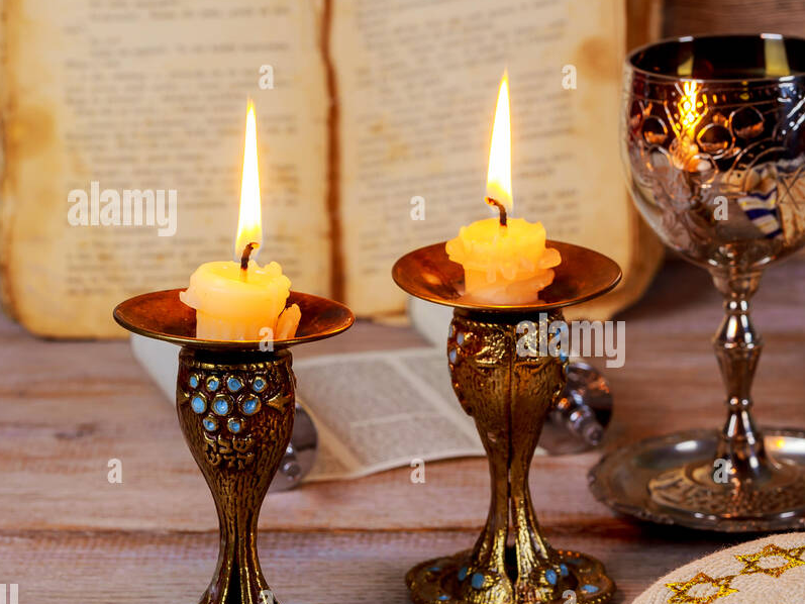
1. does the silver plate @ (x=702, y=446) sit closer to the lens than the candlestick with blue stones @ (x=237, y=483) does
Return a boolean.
false
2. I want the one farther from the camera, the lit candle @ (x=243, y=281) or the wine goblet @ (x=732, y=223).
wine goblet
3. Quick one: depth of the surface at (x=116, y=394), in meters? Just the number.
0.984
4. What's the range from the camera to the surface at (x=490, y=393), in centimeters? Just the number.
74.5
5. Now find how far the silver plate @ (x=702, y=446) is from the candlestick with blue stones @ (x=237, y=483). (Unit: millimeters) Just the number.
252
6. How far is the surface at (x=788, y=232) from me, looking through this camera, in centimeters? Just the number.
83.8
